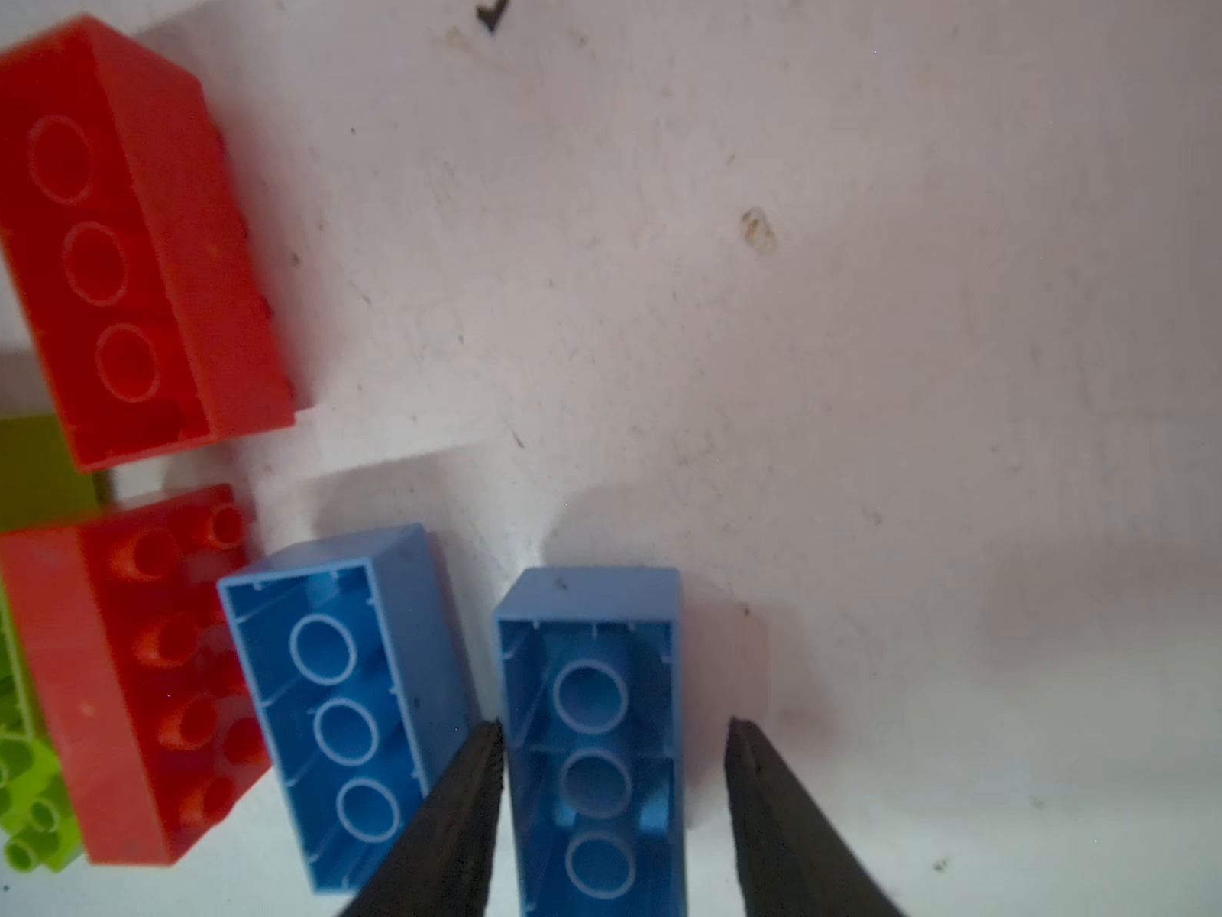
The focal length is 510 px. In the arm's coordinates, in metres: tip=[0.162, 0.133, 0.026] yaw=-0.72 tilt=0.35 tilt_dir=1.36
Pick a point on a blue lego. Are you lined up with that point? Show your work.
Blue lego: pixel (590, 610)
Spot straight below the gripper: (603, 749)
Error right in the image ≈ -0.003 m
Error up in the image ≈ 0.026 m
Image right, in the arm's axes = (cos(yaw), sin(yaw)) = (cos(-0.72), sin(-0.72)) = (0.752, -0.659)
Image up, in the arm's axes = (-sin(yaw), cos(yaw)) = (0.659, 0.752)
Move = error right * image right + error up * image up = -0.003 * (0.752, -0.659) + 0.026 * (0.659, 0.752) = (0.015, 0.022) m
New position = tip + move = (0.162, 0.133) + (0.015, 0.022) = (0.177, 0.155) m
Distance to move = sqrt(0.015^2 + 0.022^2) = 0.027 m
Lined up (within 0.02 m)? 0.027 >= 0.02, so no
